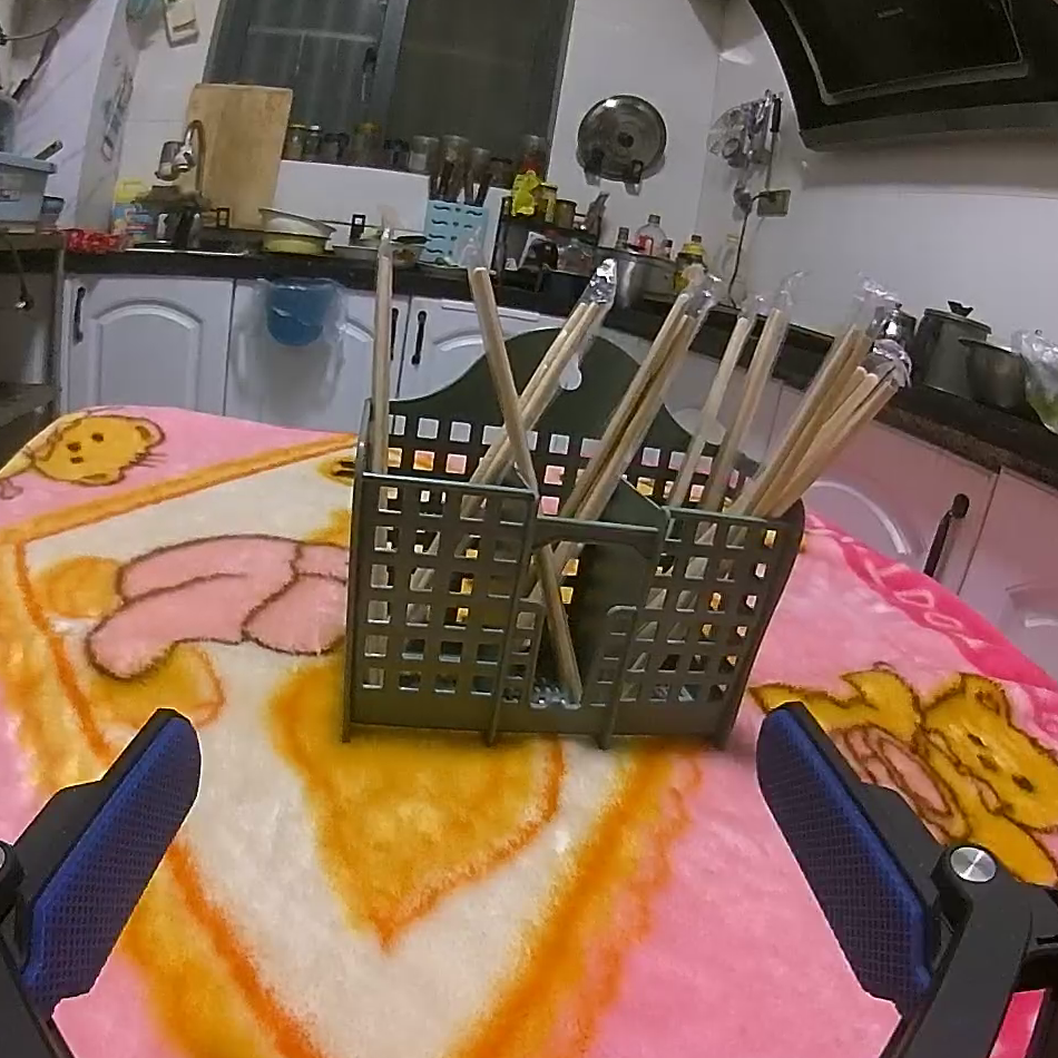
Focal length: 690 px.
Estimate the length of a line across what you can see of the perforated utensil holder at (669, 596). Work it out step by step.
Actual span ≈ 16.4 cm
Edge pixels: (568, 733), (583, 358)
Apparent span = √((583 − 568)² + (733 − 358)²) = 375 px
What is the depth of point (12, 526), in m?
0.380
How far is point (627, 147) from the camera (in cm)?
191.9
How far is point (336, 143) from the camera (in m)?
1.864
